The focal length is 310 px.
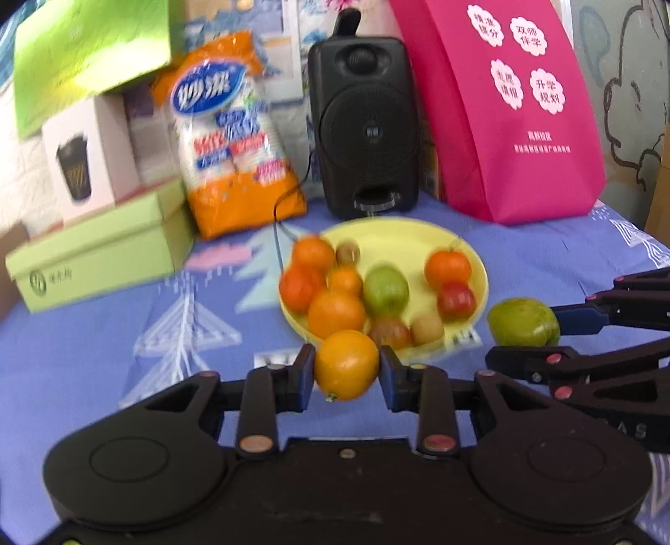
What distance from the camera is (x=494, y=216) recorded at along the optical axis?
0.349 m

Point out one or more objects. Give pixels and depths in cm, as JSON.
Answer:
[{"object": "black speaker", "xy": [363, 126], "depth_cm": 34.4}, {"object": "pink bag", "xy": [511, 109], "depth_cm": 33.3}, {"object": "table", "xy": [84, 356], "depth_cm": 22.8}, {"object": "green box", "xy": [101, 252], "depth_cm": 29.2}, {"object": "yellow plate", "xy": [402, 233], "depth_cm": 35.2}, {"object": "orange packet", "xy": [235, 138], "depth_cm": 35.8}]

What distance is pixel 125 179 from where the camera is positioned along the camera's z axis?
1.140 ft

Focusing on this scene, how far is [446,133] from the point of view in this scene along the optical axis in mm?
357

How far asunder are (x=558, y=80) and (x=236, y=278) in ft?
1.849

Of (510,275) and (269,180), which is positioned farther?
(269,180)

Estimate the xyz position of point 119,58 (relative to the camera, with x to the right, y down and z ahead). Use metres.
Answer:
(-0.282, -0.275, 0.238)

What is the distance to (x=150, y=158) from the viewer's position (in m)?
0.403

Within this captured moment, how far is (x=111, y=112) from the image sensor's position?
11.57 inches

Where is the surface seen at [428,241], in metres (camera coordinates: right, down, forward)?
(0.093, -0.040, 0.338)

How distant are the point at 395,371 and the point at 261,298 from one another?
212 millimetres

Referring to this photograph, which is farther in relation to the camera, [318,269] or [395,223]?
[395,223]

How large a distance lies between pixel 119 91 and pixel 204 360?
0.391m

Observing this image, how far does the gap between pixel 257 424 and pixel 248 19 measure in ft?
1.679

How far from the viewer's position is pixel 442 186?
414 millimetres

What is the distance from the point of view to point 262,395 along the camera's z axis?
8.0cm

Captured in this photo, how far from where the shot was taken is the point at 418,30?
0.312m

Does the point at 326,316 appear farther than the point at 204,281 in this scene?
No
